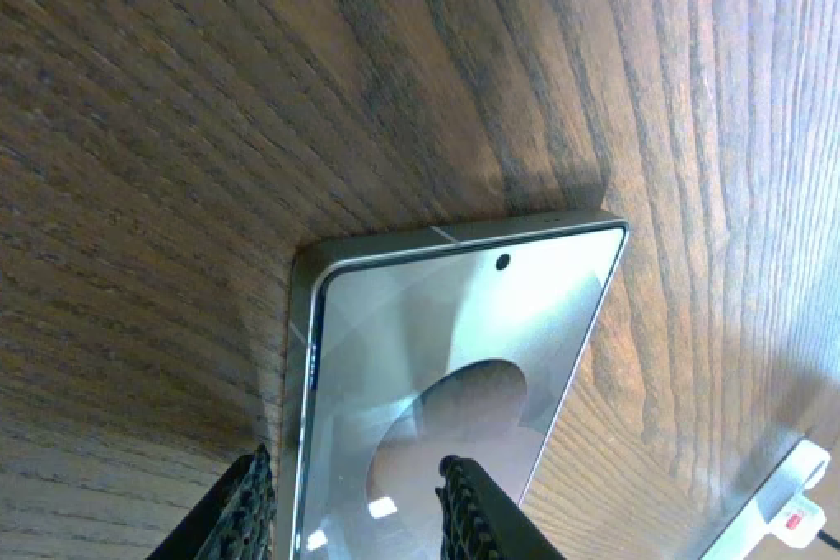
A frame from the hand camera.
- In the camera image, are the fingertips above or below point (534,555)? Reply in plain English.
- In the camera image, the fingertips are above point (534,555).
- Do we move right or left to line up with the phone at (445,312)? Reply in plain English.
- With the gripper as reference, the phone at (445,312) sits to the right.
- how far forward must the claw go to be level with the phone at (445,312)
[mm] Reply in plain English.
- Counting only the direction the gripper points, the phone at (445,312) is ahead of the jaw tips by 15 mm.
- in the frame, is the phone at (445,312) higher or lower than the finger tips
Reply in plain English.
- The phone at (445,312) is higher in the frame.
